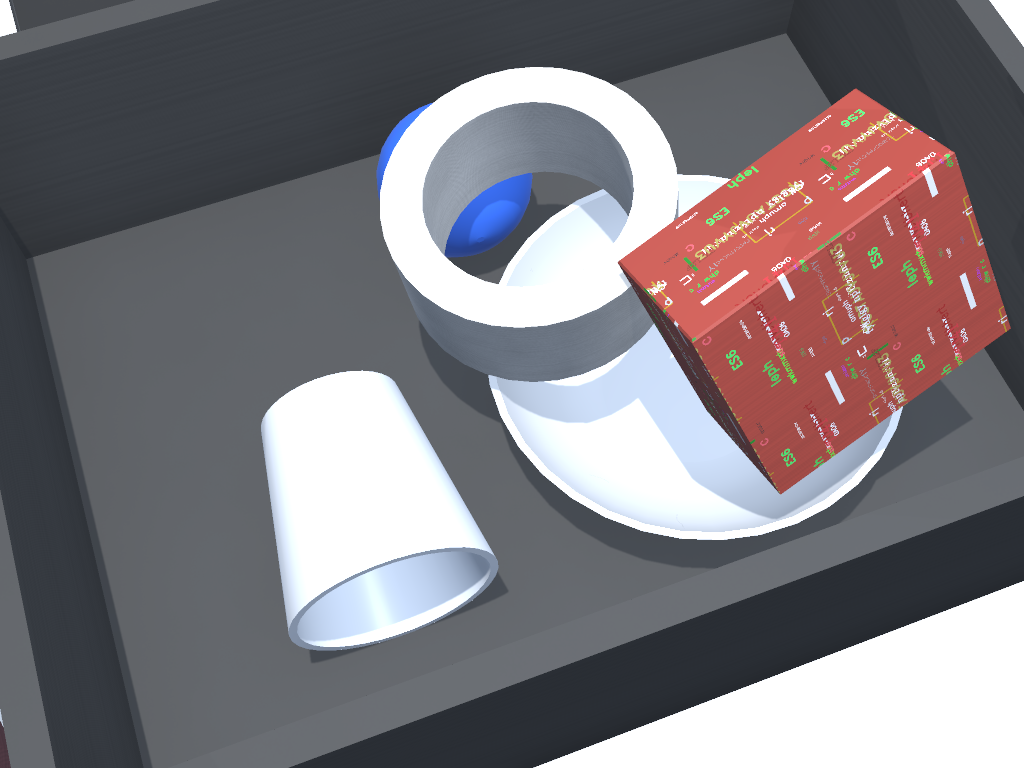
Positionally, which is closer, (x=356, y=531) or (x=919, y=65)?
(x=356, y=531)

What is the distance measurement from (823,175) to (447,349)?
0.155 meters

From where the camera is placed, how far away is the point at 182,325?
56.9cm

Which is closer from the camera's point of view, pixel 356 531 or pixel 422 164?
pixel 356 531

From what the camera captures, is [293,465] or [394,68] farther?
[394,68]

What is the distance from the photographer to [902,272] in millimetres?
419

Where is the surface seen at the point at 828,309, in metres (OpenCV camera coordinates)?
(0.101, -0.024, 0.415)

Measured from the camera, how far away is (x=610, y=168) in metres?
0.497

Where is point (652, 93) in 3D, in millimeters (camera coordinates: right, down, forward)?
(67, -140, 628)

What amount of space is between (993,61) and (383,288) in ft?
0.867

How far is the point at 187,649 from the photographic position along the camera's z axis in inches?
19.69

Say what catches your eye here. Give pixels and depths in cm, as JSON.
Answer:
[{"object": "cup", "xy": [365, 516], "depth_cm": 44.4}]

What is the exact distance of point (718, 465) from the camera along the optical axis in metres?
0.530

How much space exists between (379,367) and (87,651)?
0.563 ft

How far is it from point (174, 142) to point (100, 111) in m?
0.038

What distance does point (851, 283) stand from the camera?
0.413 meters

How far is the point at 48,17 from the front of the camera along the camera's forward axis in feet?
2.129

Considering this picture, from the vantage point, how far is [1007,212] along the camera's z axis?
509mm
